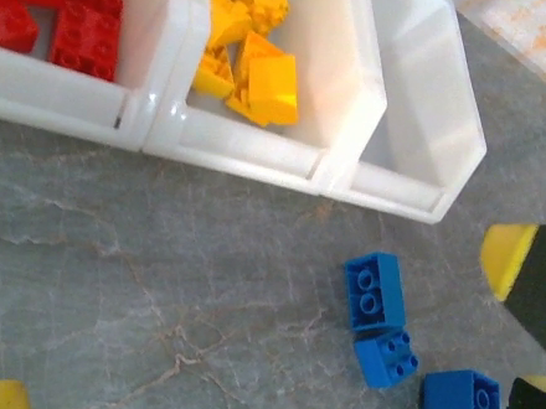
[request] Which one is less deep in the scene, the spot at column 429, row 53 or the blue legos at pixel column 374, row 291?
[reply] the blue legos at pixel column 374, row 291
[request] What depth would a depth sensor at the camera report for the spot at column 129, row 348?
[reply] 23.5 cm
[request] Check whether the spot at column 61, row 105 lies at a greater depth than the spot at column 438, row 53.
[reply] no
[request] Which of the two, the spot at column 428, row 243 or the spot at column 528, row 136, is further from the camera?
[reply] the spot at column 528, row 136
